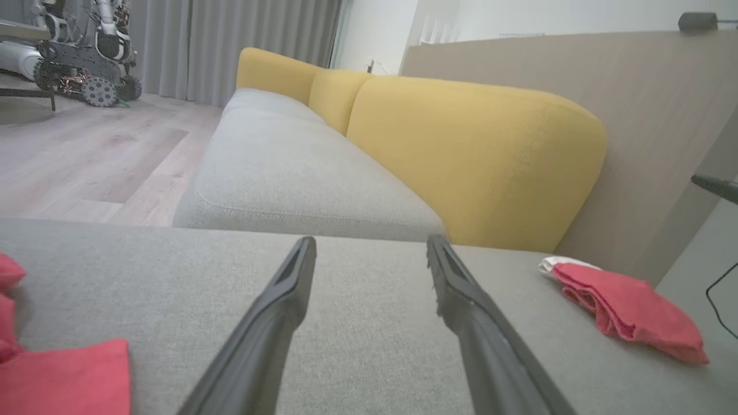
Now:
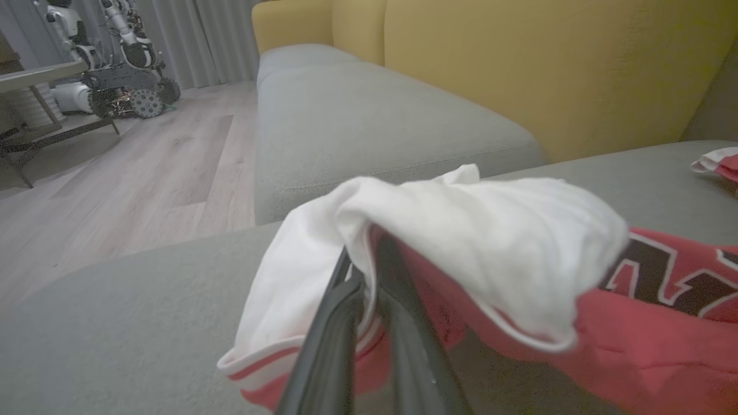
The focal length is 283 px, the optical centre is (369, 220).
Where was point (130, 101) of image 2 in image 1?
[82, 84]
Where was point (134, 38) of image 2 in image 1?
[113, 30]
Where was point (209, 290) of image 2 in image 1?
[101, 262]
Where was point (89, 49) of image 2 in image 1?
[59, 22]
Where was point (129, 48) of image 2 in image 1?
[104, 37]
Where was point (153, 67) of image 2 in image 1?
[122, 62]
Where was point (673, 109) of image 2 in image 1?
[545, 227]
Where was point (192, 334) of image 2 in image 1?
[69, 293]
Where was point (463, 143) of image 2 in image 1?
[384, 211]
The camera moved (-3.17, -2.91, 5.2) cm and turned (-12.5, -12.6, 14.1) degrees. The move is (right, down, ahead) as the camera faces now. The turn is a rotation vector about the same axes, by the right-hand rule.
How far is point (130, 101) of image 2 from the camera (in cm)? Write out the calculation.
Match in image 1: (82, 84)
Lens distortion: too large to triangulate
Estimated depth ≈ 200.9 cm
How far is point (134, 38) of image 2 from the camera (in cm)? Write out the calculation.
Match in image 1: (113, 30)
Lens distortion: too large to triangulate
Estimated depth ≈ 188.9 cm
